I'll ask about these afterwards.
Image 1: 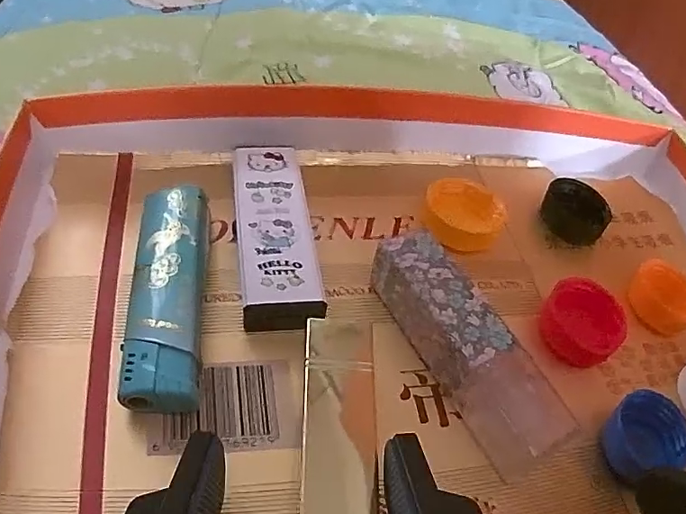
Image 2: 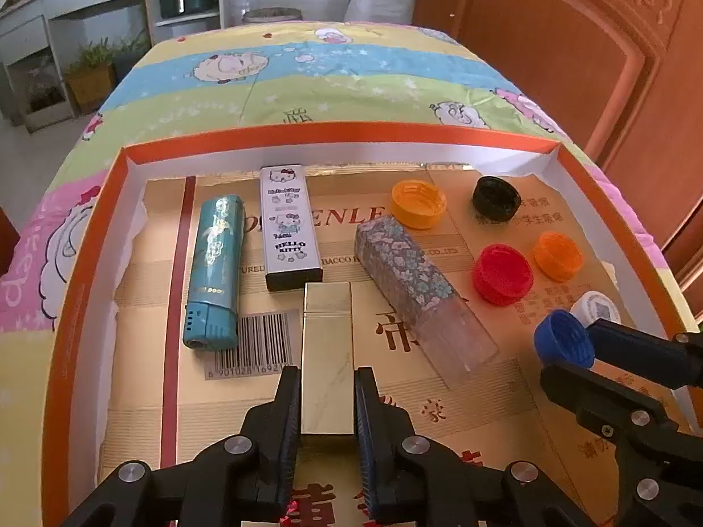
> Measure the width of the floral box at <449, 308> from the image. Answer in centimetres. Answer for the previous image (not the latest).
The true width of the floral box at <449, 308> is 2.7 cm.
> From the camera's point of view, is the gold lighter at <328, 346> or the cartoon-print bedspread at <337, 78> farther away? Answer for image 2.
Between the cartoon-print bedspread at <337, 78> and the gold lighter at <328, 346>, the more distant from the lens is the cartoon-print bedspread.
